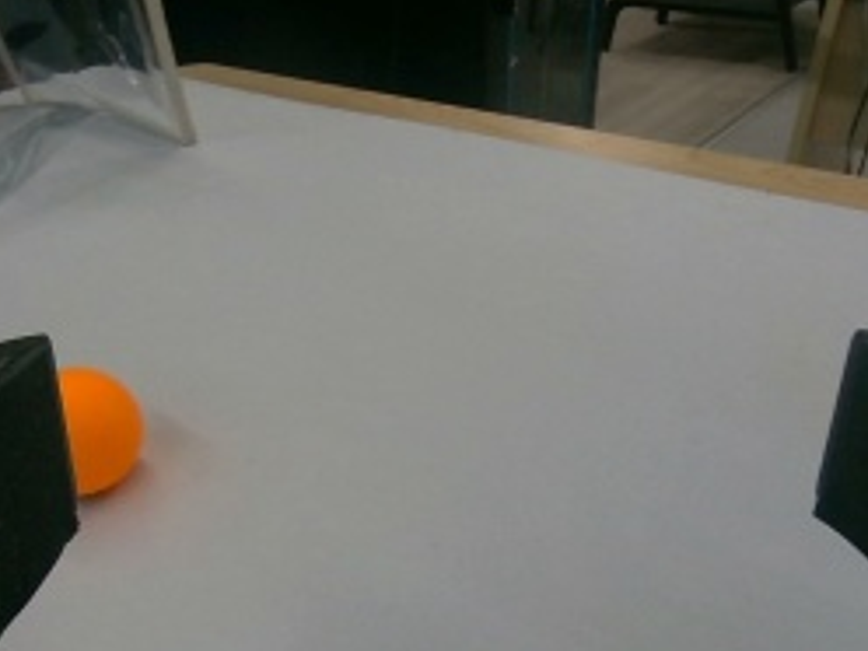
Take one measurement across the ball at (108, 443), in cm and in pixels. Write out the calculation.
True size ≈ 3.8 cm
Edges: (96, 370), (116, 487)
Size in pixels = √((116 - 96)² + (487 - 370)²) = 119 px
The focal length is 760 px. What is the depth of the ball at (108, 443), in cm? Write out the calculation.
Depth = focal length × true size / size in pixels = 760 × 3.8 / 119 = 24.3 cm
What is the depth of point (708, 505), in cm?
22.8
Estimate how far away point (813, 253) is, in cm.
34.9
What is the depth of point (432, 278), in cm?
34.8
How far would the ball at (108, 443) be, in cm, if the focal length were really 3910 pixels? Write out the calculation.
Depth = focal length × true size / size in pixels = 3910 × 3.8 / 119 = 124.9 cm
